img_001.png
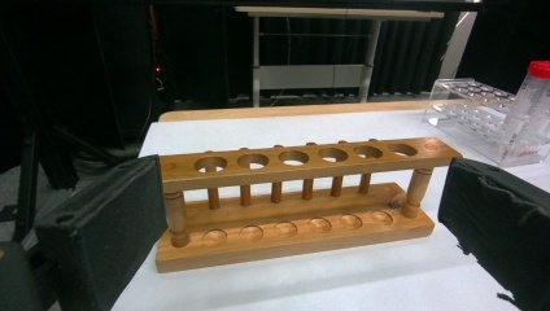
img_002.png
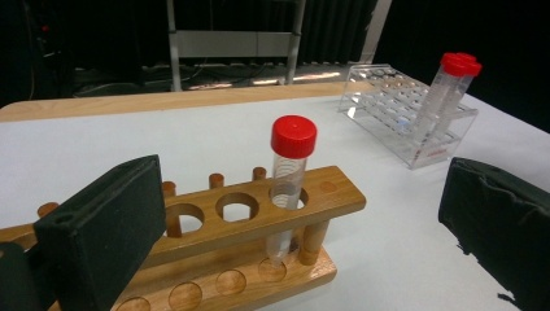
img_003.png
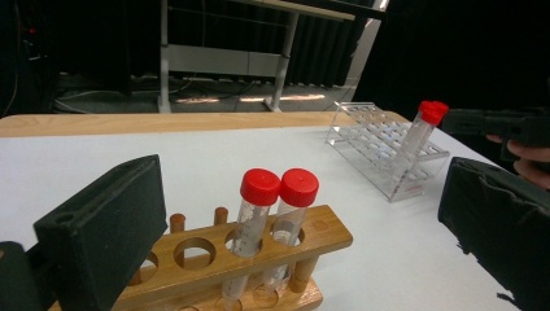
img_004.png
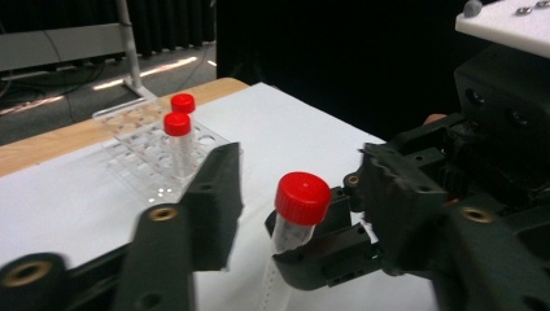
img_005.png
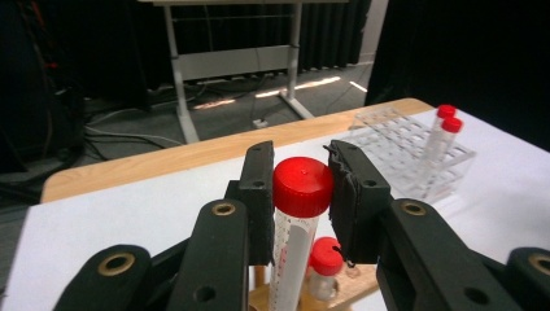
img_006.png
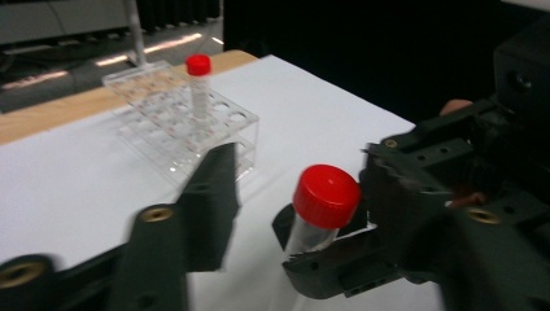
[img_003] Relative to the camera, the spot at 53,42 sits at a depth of 1590 mm.
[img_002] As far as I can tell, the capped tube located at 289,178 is 139 mm from the camera.
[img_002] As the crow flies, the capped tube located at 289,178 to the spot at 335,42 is 2536 mm.
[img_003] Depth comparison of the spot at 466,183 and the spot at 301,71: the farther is the spot at 301,71.
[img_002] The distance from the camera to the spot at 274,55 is 1828 mm.
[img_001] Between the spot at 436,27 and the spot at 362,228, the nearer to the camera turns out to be the spot at 362,228.
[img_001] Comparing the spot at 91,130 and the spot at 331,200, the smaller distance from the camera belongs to the spot at 331,200.
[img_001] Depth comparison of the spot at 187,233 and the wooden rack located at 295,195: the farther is the wooden rack located at 295,195.
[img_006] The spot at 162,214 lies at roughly 69 mm from the camera.
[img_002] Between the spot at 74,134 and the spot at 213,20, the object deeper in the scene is the spot at 213,20.
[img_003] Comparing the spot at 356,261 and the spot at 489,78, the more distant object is the spot at 489,78.
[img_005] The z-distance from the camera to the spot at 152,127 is 1699 mm.
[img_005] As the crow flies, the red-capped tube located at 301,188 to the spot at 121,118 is 1958 mm.
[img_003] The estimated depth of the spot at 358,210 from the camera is 352 mm.
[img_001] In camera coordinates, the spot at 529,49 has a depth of 1171 mm.
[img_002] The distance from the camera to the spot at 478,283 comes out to 229 mm.
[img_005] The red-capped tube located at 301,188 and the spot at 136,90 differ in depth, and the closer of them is the red-capped tube located at 301,188.
